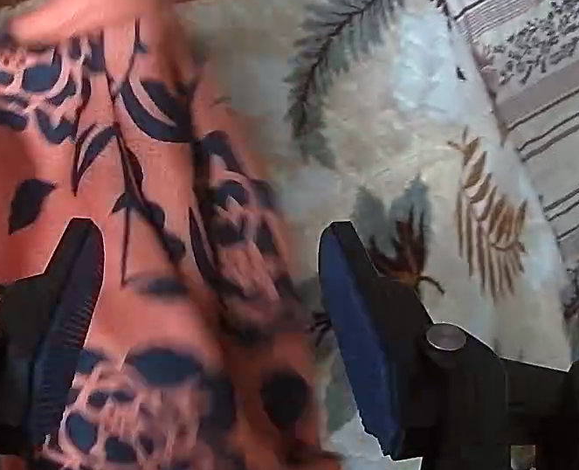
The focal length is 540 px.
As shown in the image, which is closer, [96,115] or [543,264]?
[96,115]

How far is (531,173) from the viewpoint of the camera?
1.775 ft

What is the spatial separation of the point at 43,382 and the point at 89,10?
16.9 centimetres

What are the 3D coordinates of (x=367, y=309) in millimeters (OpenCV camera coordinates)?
(14, 14, 95)

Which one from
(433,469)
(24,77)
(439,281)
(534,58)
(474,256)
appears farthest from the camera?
(534,58)

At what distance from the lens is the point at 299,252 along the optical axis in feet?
0.994

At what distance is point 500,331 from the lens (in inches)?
17.30

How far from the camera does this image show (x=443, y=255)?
1.296 ft

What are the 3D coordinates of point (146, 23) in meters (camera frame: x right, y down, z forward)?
(-0.057, -0.083, 0.196)

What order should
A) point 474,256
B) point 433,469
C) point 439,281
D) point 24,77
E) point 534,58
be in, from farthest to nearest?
point 534,58 > point 474,256 > point 439,281 > point 24,77 > point 433,469

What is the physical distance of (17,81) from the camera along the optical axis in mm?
179

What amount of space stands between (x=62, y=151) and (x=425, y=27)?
1.204ft

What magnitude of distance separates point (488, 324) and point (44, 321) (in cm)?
40.8

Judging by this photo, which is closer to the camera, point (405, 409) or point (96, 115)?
point (405, 409)

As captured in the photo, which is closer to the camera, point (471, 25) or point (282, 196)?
point (282, 196)

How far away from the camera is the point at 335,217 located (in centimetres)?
32.7

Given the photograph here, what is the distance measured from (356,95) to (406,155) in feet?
0.190

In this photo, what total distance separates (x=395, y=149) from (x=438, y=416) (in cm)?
31.9

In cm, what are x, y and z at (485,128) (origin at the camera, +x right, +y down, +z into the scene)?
(18.8, -9.2, 48.0)

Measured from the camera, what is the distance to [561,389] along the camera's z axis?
0.080m

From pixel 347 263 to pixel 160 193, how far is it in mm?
99

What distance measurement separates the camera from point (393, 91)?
15.59 inches

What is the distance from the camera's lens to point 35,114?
0.179 meters
